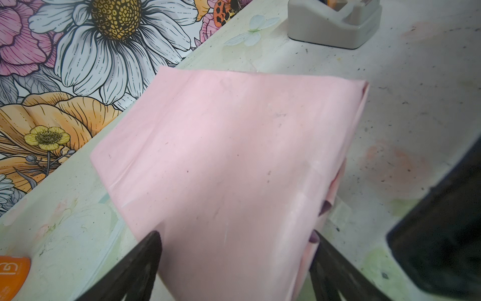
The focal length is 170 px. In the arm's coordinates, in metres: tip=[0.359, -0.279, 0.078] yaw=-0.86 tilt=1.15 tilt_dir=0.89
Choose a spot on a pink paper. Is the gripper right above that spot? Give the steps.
Pink paper: at (218, 163)
Where the gripper would land: (233, 242)
Offset right in the picture ≈ -0.004 m
Offset up in the picture ≈ 0.040 m
Picture right, in the arm's axes = (cos(yaw), sin(yaw)) = (cos(-0.86), sin(-0.86)) = (0.652, -0.758)
Picture up, in the arm's axes = (-sin(yaw), cos(yaw)) = (0.758, 0.652)
Move = offset right * picture right + offset up * picture up = -0.004 * (0.652, -0.758) + 0.040 * (0.758, 0.652) = (0.028, 0.029) m
Goal = tip + move = (0.359, -0.279) + (0.028, 0.029) = (0.387, -0.250) m
Length of the move = sqrt(0.028^2 + 0.029^2) = 0.040 m
Lined up (within 0.02 m)? 0.040 >= 0.02, so no
